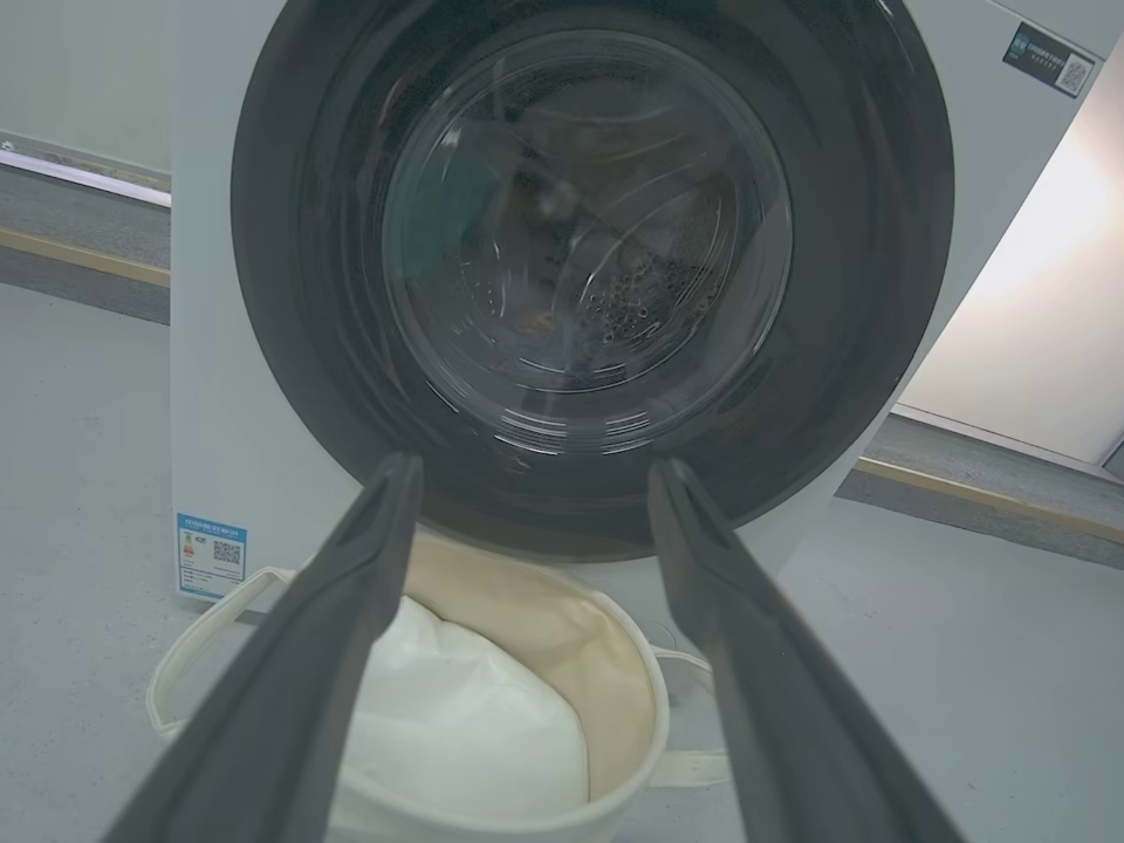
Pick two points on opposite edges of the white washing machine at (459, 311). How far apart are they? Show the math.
Real span ≈ 62.6 cm
Edges: (172, 311), (952, 311)
Span in pixels = 952 − 172 = 780 px
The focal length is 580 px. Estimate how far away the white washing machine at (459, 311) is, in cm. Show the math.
Distance from the camera = focal length × real span / span in pixels = 580 × 62.6 / 780 = 46.5 cm
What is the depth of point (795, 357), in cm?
43.5
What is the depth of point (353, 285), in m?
0.439
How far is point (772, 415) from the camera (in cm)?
45.4
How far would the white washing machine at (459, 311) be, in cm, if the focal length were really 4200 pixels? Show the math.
Distance from the camera = focal length × real span / span in pixels = 4200 × 62.6 / 780 = 337.1 cm
